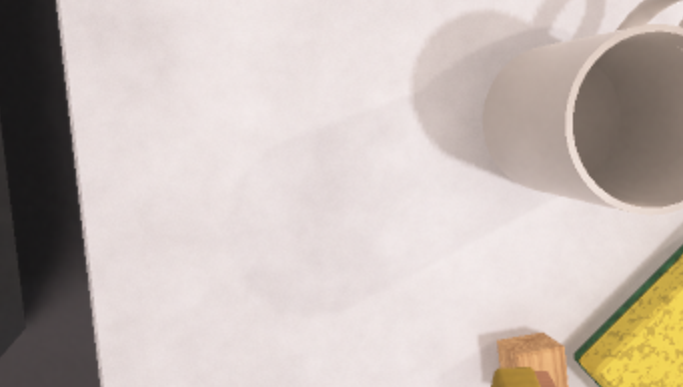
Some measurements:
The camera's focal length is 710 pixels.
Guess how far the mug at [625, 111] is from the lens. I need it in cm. 38.1
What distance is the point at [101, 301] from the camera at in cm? 35.1
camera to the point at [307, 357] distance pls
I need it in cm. 37.4
